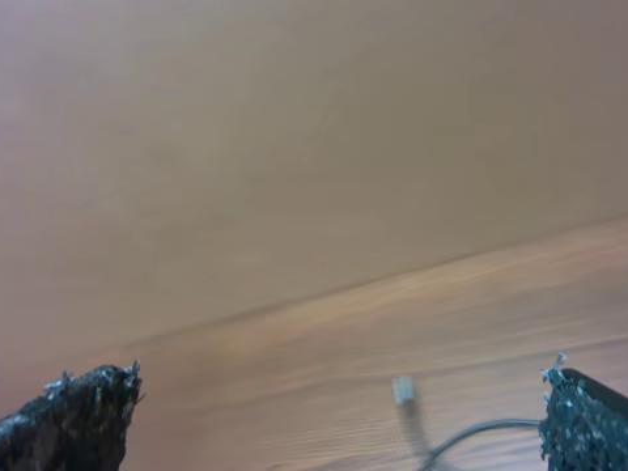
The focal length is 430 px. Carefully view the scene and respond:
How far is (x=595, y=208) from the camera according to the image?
51.1 centimetres

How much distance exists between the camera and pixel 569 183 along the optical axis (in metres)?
0.494

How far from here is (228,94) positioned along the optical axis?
1.577 feet

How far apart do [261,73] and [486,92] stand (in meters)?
0.241

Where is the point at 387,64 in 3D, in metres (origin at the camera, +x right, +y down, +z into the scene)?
(0.077, -0.176, 0.432)

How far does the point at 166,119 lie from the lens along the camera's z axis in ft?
1.684

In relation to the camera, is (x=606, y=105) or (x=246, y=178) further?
(x=246, y=178)

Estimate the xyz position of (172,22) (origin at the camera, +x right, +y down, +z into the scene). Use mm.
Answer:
(-143, -215, 438)

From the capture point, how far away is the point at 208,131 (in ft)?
1.690

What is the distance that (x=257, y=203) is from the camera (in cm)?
57.6

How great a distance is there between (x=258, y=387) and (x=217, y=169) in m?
0.306

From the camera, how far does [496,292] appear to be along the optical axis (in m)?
0.523

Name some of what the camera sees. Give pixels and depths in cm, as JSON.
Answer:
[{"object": "blurred plug", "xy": [402, 391], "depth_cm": 48.9}]

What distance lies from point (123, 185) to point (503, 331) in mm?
519

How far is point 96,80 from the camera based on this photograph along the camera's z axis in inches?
19.51

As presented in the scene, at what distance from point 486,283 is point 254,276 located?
342 mm

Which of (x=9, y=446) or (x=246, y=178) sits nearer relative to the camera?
(x=9, y=446)

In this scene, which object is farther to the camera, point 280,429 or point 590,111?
point 280,429
